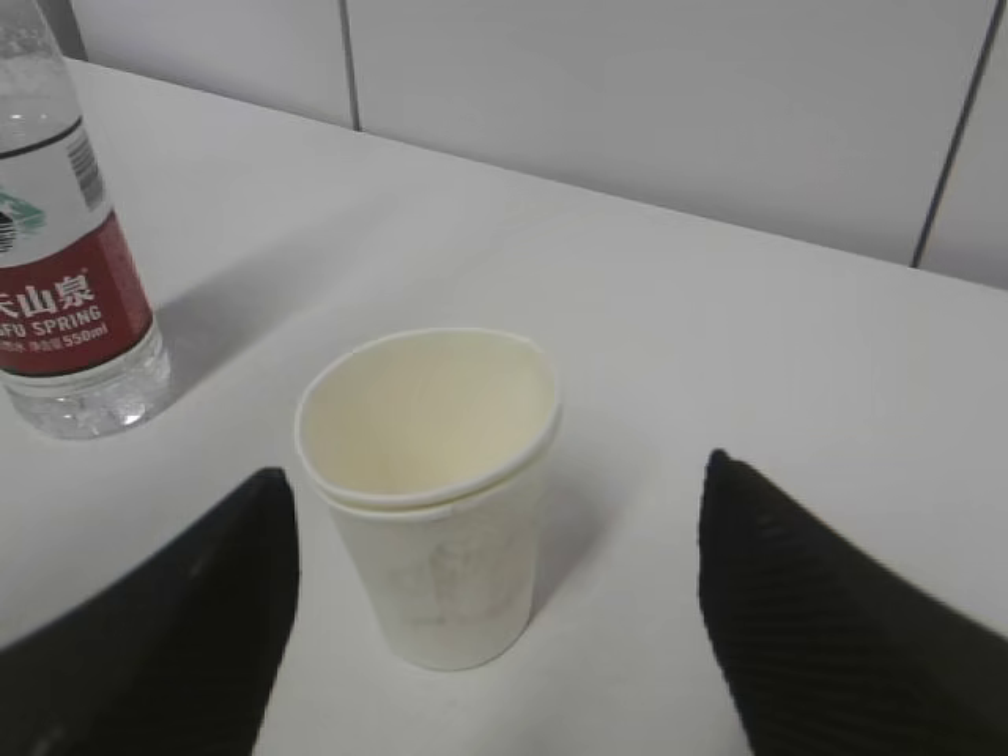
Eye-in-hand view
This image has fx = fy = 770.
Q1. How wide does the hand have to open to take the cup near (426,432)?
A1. approximately 6.5 centimetres

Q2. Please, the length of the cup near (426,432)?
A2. approximately 10.3 centimetres

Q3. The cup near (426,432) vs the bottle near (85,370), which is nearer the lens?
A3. the cup

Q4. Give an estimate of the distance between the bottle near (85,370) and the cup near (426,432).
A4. approximately 15.5 centimetres

